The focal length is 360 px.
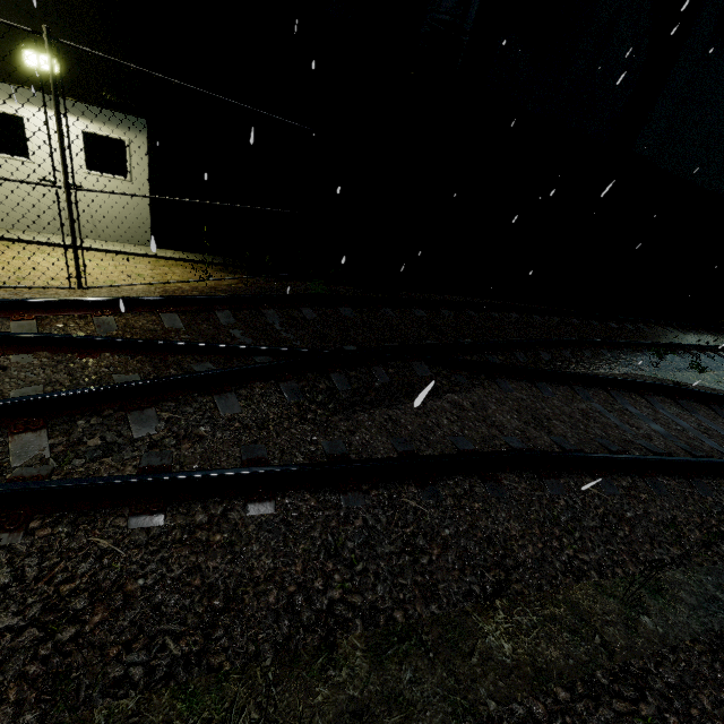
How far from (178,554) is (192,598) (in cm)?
29

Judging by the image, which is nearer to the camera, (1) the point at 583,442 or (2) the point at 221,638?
(2) the point at 221,638

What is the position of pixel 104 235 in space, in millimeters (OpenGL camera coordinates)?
(-5543, 2717, -7797)

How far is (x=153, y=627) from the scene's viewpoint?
78.7 inches

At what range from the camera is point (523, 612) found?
8.66 ft

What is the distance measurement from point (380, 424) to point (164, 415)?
2.14 metres

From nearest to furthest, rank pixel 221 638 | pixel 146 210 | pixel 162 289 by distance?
pixel 221 638 → pixel 162 289 → pixel 146 210

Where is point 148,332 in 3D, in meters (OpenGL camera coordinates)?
(-2.68, 0.38, -4.55)

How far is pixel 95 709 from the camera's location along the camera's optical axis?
1737 mm

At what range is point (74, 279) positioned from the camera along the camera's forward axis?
5965 millimetres

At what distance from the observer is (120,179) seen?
742 cm

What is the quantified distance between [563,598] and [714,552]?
179 centimetres

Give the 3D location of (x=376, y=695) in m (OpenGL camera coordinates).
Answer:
(0.08, -1.86, -2.03)

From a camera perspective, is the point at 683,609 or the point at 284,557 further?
the point at 683,609

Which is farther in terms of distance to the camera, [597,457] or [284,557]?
[597,457]

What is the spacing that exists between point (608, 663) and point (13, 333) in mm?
5781

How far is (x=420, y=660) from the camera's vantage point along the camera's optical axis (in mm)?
2227

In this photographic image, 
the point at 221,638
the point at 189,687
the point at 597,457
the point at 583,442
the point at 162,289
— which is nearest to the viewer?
the point at 189,687

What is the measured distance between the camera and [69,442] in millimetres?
2818

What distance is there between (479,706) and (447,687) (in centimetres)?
19

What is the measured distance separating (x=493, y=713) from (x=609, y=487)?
2.77 m

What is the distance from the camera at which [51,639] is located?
1.85 m

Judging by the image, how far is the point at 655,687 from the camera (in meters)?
2.34
